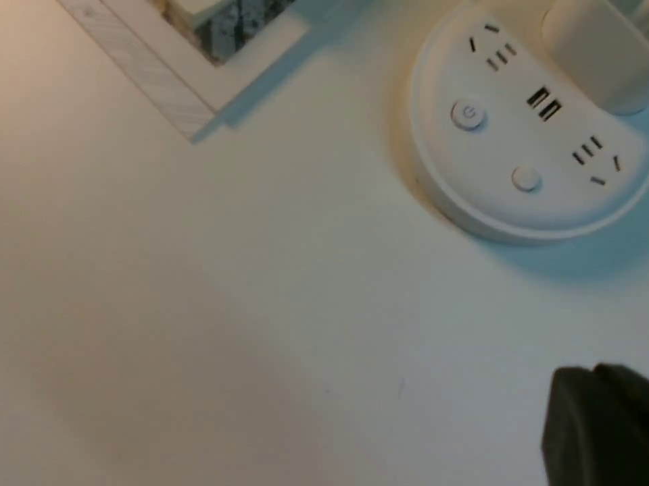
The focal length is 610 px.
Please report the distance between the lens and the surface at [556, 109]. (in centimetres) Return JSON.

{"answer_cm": 29.4}

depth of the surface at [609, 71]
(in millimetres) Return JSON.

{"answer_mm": 266}

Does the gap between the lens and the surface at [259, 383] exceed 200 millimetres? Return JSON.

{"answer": true}

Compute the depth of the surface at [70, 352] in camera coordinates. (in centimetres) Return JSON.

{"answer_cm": 30.0}

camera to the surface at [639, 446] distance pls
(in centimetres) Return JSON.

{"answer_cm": 8.4}

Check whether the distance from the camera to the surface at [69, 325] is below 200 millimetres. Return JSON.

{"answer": false}

